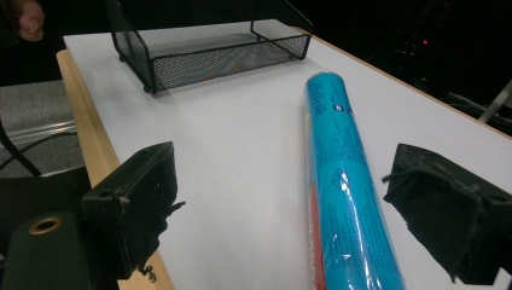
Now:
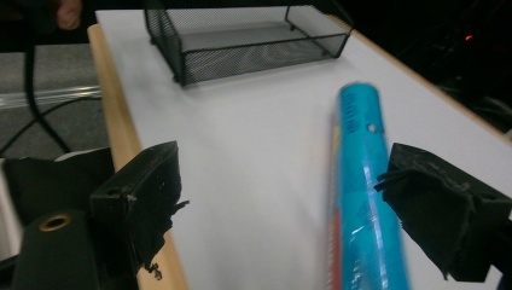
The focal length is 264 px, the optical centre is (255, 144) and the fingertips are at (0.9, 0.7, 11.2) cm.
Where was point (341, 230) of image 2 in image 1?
[318, 199]
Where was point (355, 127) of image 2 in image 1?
[323, 109]
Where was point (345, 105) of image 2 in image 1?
[313, 93]
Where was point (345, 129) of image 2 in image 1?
[314, 112]
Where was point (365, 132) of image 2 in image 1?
[332, 111]
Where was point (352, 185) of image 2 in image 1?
[324, 157]
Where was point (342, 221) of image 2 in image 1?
[318, 191]
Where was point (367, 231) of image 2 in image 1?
[342, 196]
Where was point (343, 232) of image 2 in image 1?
[320, 199]
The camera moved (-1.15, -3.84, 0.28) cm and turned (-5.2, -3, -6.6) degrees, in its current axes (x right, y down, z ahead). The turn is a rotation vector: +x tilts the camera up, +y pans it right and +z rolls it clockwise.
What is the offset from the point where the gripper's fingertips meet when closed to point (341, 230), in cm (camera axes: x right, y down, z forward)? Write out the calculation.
In image 1: (318, 199)
Lens distortion: small
With the camera's turn undone = (318, 199) rotated by (5.2, 3, 6.6) degrees = (326, 183)
Disparity in y = 183 - 230 = -47 px
Pixels from centre = 183 - 144 = 39 px
Depth = (focal length * move down - pixels from centre * move ahead) / disparity = (264 * (-3.84) - 39 * 0.28) / (-47) = (-1013.76 - 10.92) / (-47) = -1024.68 / (-47) = 21.8 cm
Right of the camera = (x - centre x) * depth / focal length = (341 - 255) * 21.8 / 264 = 7.1 cm
Down from the camera = (y - centre y) * depth / focal length = (230 - 144) * 21.8 / 264 = 7.1 cm
Offset = (right, down, depth) - fingertips = (7.1, 7.1, 21.8) - (0.9, 0.7, 11.2) = (6.2, 6.4, 10.6) cm
Between the fingers? no
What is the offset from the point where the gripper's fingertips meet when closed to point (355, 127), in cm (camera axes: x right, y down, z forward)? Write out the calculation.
In image 1: (323, 109)
Lens distortion: small
With the camera's turn undone = (323, 109) rotated by (5.2, 3, 6.6) degrees = (344, 93)
Disparity in y = 93 - 127 = -34 px
Pixels from centre = 93 - 144 = -51 px
Depth = (focal length * move down - pixels from centre * move ahead) / disparity = (264 * (-3.84) - (-51) * 0.28) / (-34) = (-1013.76 - (-14.28)) / (-34) = -999.48 / (-34) = 29.4 cm
Right of the camera = (x - centre x) * depth / focal length = (355 - 255) * 29.4 / 264 = 11.1 cm
Down from the camera = (y - centre y) * depth / focal length = (127 - 144) * 29.4 / 264 = -1.9 cm
Offset = (right, down, depth) - fingertips = (11.1, -1.9, 29.4) - (0.9, 0.7, 11.2) = (10.2, -2.6, 18.2) cm
Between the fingers? no
